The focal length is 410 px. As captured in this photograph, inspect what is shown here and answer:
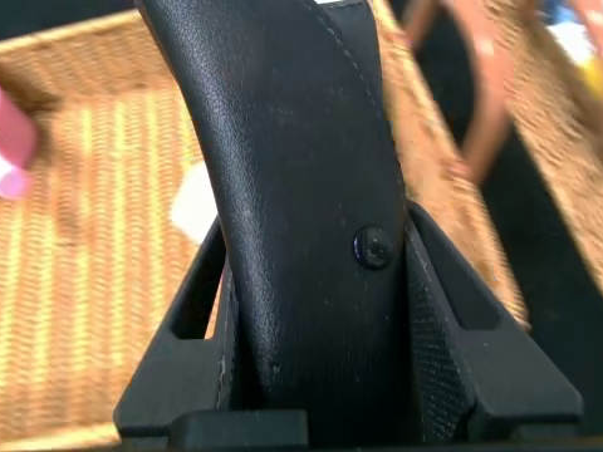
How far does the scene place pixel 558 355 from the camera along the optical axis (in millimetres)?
252

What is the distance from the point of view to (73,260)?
0.975 feet

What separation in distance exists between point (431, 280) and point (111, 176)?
0.990ft

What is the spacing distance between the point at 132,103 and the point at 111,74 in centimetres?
2.9

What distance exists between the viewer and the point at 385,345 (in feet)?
0.310

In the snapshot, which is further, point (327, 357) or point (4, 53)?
point (4, 53)

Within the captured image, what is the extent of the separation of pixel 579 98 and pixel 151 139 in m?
0.310

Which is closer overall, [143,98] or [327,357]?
[327,357]

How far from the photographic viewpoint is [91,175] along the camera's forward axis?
0.326 meters

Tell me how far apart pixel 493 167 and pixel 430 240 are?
0.238 metres

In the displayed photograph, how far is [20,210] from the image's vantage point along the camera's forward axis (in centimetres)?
31.6

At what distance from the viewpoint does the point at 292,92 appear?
0.286 ft

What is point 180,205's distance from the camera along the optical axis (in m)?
0.255

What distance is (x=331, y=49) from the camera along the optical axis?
0.297ft

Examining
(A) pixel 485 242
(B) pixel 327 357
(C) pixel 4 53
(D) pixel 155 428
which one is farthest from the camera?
(C) pixel 4 53

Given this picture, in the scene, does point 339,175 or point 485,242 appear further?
point 485,242

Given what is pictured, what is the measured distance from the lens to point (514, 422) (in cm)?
6.7

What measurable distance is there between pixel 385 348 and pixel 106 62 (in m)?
0.343

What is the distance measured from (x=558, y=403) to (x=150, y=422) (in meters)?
0.069

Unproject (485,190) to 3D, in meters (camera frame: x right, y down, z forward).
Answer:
(0.134, -0.026, 0.302)

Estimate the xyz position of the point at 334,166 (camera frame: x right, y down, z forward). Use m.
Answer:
(0.007, -0.013, 0.090)

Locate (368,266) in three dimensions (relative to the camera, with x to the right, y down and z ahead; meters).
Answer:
(0.015, 0.009, 0.092)

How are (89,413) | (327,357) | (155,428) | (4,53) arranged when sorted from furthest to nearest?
(4,53) > (89,413) > (327,357) > (155,428)
